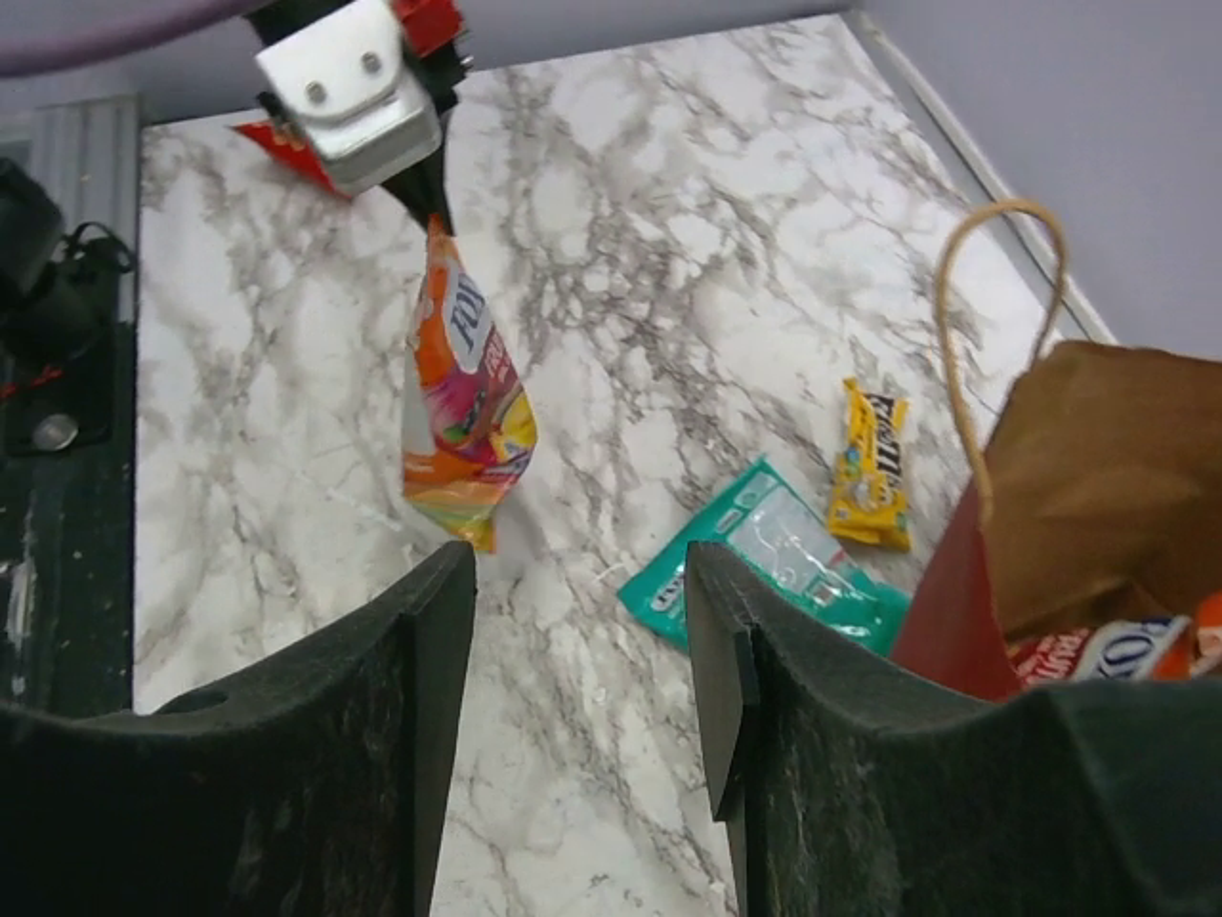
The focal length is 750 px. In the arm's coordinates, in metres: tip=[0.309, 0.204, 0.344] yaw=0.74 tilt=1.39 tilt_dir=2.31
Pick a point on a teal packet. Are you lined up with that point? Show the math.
Teal packet: at (757, 516)
Going straight down, the gripper lands at: (583, 771)
Offset right in the picture ≈ 0.109 m
Offset up in the picture ≈ 0.147 m
Picture right, in the arm's axes = (cos(yaw), sin(yaw)) = (cos(0.74), sin(0.74)) = (0.738, 0.674)
Picture up, in the arm's axes = (-sin(yaw), cos(yaw)) = (-0.674, 0.738)
Move = offset right × picture right + offset up × picture up = 0.109 × (0.738, 0.674) + 0.147 × (-0.674, 0.738) = (-0.019, 0.182) m
New position = tip + move = (0.309, 0.204) + (-0.019, 0.182) = (0.290, 0.386) m
Distance to move = √((-0.019)² + 0.182²) = 0.183 m
Lined up (within 0.02 m)? 0.183 ≥ 0.02, so no
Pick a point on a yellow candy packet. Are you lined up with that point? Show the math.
Yellow candy packet: at (867, 514)
Going straight down, the gripper lands at: (583, 771)
Offset right in the picture ≈ 0.182 m
Offset up in the picture ≈ 0.148 m
Picture right, in the arm's axes = (cos(yaw), sin(yaw)) = (cos(0.74), sin(0.74)) = (0.738, 0.674)
Picture up, in the arm's axes = (-sin(yaw), cos(yaw)) = (-0.674, 0.738)
Move = offset right × picture right + offset up × picture up = 0.182 × (0.738, 0.674) + 0.148 × (-0.674, 0.738) = (0.035, 0.232) m
New position = tip + move = (0.309, 0.204) + (0.035, 0.232) = (0.344, 0.436) m
Distance to move = √(0.035² + 0.232²) = 0.235 m
Lined up (within 0.02 m)? 0.235 ≥ 0.02, so no
